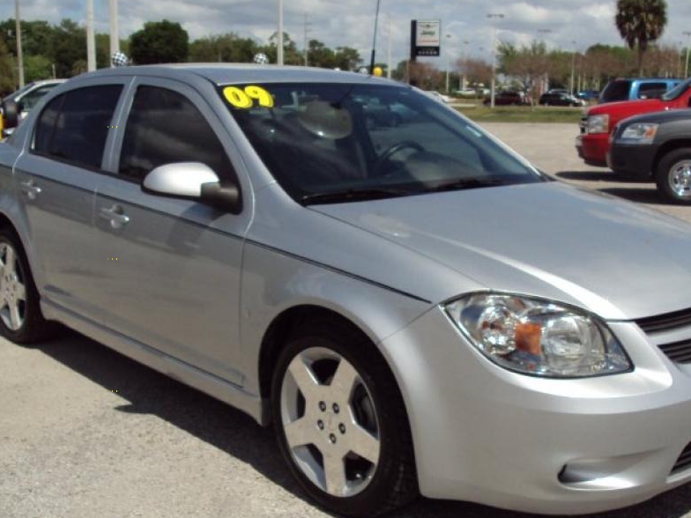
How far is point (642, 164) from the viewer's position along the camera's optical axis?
12.1m

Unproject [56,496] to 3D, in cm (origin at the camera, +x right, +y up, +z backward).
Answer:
(-113, -93, -368)

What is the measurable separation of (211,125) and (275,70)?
0.72 metres

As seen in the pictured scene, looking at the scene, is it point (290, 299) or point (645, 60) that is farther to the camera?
point (645, 60)

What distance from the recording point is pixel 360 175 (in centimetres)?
393

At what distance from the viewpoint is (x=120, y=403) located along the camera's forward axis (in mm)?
4747

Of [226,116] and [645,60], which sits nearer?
[226,116]

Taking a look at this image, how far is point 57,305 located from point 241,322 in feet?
5.97

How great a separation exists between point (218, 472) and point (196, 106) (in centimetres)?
160

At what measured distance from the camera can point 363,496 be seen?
3.28 meters

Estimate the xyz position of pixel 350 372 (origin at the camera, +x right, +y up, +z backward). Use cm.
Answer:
(2, -40, -325)

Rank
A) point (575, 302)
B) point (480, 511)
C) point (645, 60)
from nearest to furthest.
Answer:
point (575, 302) < point (480, 511) < point (645, 60)

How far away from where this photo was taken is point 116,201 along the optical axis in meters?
4.44

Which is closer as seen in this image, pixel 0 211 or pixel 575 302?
pixel 575 302

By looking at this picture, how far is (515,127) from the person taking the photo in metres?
35.6

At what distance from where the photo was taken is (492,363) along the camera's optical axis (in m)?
2.88

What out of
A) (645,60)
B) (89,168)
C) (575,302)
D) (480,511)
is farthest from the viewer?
(645,60)

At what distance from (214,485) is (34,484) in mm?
730

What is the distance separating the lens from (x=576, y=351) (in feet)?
9.51

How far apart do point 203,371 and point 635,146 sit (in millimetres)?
9492

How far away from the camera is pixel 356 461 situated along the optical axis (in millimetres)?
3394

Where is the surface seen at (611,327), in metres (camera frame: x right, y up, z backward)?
(0.84, -0.21, -2.91)

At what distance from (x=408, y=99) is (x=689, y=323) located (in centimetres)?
214
